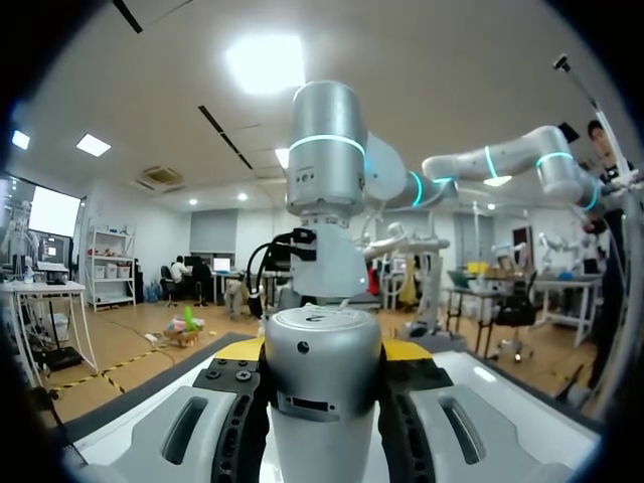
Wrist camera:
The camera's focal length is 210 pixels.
In this image, the depth of the probe at column 325, row 388 is roughly 0.07 metres.
Between the spot at pixel column 146, row 244 and the spot at pixel column 459, row 242, the one that comes first in depth is the spot at pixel column 146, row 244.
The camera sees the spot at pixel column 492, row 315 at a depth of 1.52 metres.
Measured point to point, the probe at column 325, row 388 and the spot at pixel column 472, row 259 are 5.32 metres apart.
Looking at the spot at pixel column 450, row 219 and the spot at pixel column 225, row 316, what sits nearer the lens is the spot at pixel column 225, row 316.
The camera is separated from the spot at pixel column 247, row 222 by 4.91 metres.
